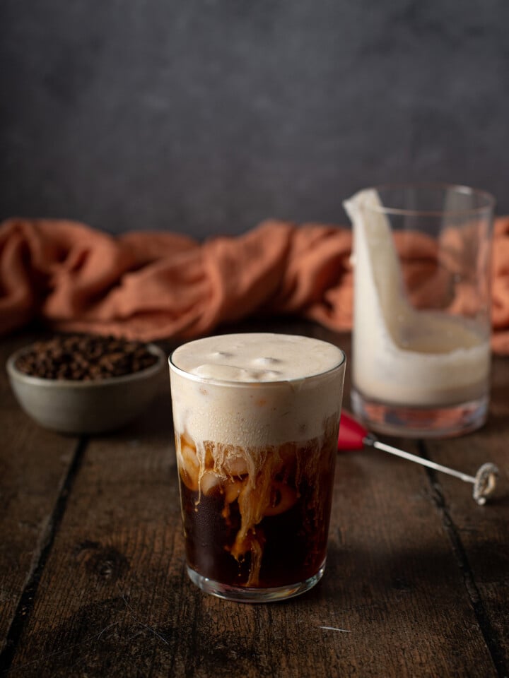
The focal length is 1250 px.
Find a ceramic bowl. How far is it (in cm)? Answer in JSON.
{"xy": [85, 397], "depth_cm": 77.5}
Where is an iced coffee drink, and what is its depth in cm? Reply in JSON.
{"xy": [256, 460], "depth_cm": 59.3}
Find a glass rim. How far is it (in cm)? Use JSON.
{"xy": [256, 383], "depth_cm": 57.7}
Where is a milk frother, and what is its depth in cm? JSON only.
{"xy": [365, 437], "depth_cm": 77.4}
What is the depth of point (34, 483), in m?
0.732
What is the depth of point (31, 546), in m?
0.664
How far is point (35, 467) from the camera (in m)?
0.752
